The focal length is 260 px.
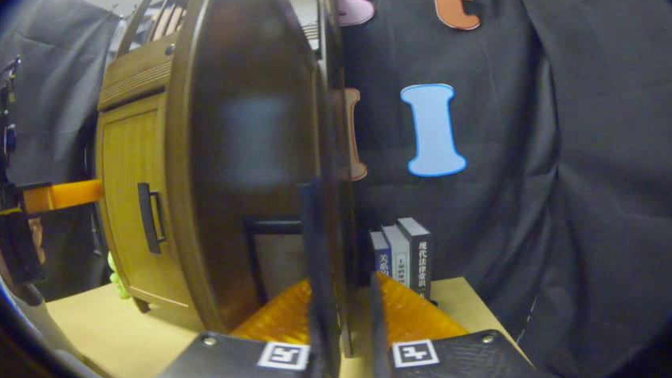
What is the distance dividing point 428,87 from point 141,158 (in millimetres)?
585

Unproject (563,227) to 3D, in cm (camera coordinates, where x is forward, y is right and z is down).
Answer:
(48.8, 61.7, 14.0)

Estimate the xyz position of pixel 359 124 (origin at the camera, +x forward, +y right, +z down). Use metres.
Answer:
(0.545, 0.052, -0.160)

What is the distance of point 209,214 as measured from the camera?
0.098 metres

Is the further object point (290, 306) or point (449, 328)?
point (290, 306)

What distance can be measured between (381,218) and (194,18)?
1.739 feet

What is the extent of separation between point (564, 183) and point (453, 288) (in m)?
0.438

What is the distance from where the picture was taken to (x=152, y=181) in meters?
0.292

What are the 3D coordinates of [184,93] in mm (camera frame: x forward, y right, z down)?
(81, -60, -40)

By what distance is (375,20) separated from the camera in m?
0.530

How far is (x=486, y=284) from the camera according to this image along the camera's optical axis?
1.889 ft

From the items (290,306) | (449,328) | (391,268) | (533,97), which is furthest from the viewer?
(533,97)

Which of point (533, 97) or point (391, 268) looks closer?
point (391, 268)

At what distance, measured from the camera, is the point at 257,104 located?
134 mm

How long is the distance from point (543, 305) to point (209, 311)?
0.859 meters

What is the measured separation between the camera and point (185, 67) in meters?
0.079

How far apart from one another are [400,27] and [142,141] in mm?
652

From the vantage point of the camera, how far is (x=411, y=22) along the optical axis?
1.722ft

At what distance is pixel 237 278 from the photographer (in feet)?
0.364

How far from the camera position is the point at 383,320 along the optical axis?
0.087 metres

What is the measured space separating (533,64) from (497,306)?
807 mm

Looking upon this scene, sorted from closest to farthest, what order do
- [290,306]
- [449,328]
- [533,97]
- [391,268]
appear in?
[449,328] → [290,306] → [391,268] → [533,97]

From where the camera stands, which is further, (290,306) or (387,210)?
(387,210)
